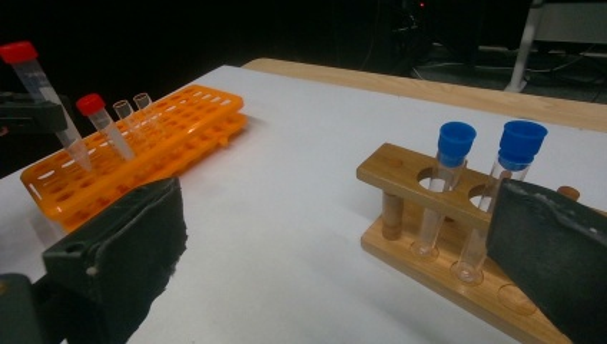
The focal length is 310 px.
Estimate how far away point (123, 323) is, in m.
0.06
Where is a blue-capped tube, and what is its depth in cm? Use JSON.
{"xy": [458, 134], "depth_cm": 15.0}
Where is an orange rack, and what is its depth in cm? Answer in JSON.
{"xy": [199, 119], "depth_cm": 38.7}
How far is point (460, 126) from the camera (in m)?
0.15
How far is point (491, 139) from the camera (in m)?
0.33
